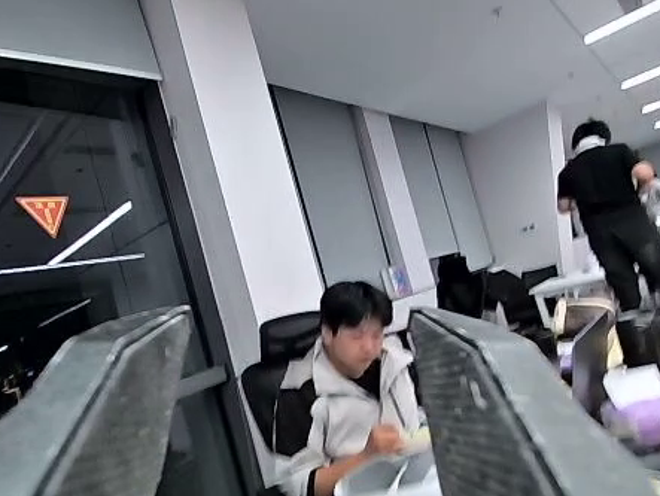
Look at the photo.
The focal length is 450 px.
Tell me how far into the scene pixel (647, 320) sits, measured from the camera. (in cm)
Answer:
roughly 101.5 centimeters
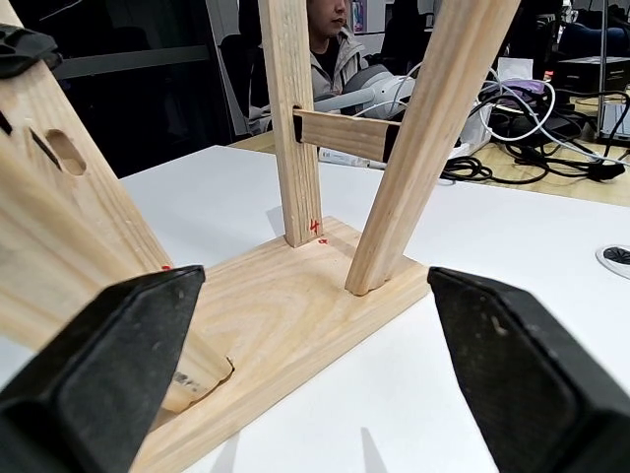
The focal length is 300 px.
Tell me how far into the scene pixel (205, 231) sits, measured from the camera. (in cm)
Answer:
roughly 38.5 centimeters
